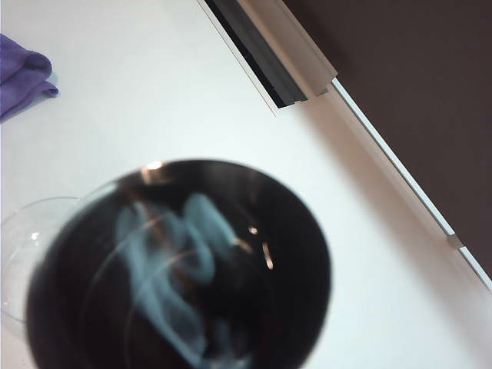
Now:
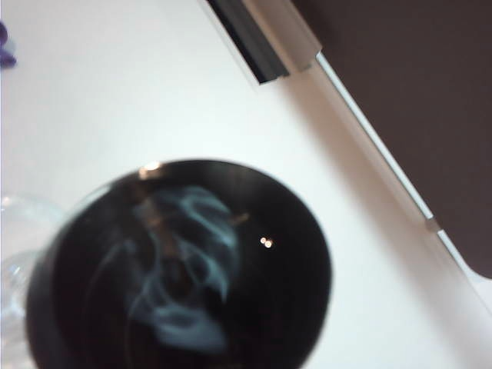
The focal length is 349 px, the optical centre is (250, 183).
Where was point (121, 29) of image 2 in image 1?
[151, 62]
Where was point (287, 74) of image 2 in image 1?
[305, 98]
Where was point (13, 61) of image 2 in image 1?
[55, 91]
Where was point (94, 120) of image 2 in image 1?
[127, 144]
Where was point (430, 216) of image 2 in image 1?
[451, 232]
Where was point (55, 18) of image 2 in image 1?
[93, 53]
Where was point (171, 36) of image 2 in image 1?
[195, 67]
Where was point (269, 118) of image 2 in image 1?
[288, 139]
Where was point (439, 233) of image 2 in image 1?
[461, 249]
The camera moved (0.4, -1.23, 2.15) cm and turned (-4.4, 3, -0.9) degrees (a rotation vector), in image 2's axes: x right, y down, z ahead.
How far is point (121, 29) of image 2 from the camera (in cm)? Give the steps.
Same point in image 1: (151, 62)
Lens distortion: small
Corrected for the turn = (151, 62) rotated by (4.4, -3, 0.9) degrees = (130, 27)
Shift in x = 130 - 121 = 9 px, too small to triangulate
Depth ≈ 47.0 cm
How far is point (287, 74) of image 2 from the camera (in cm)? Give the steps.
Same point in image 1: (305, 98)
Lens distortion: small
Corrected for the turn = (305, 98) rotated by (4.4, -3, 0.9) degrees = (289, 70)
Shift in y = 70 - 74 = -4 px, too small to triangulate
Depth ≈ 57.0 cm
